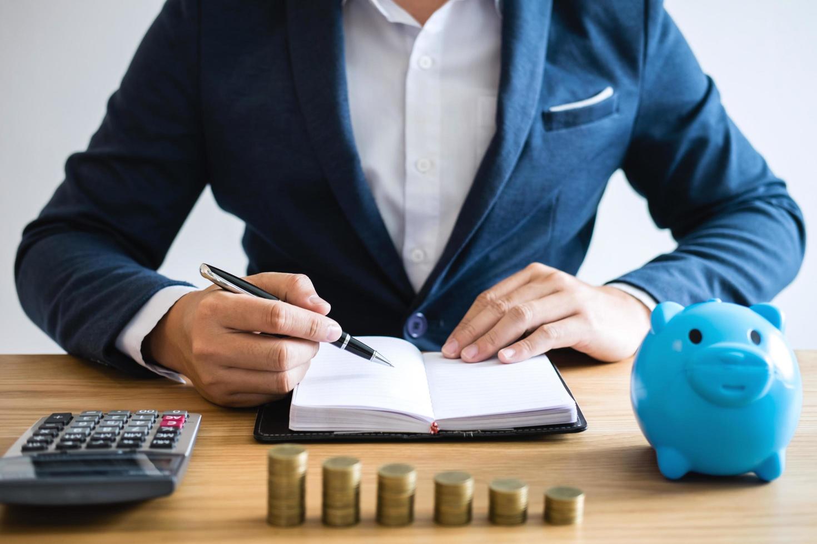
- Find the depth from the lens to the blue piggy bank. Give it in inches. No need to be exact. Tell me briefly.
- 26 inches or so.
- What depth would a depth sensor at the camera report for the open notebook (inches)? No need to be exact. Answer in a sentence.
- Its depth is about 31 inches.
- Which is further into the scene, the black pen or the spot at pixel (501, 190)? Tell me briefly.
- Looks like the spot at pixel (501, 190).
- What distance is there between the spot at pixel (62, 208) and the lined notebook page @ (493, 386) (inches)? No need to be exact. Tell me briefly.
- Estimated: 18 inches.
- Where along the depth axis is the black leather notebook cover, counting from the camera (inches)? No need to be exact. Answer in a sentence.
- It's 30 inches away.
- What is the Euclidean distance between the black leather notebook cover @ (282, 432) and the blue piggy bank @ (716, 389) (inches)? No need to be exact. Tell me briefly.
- Around 11 inches.
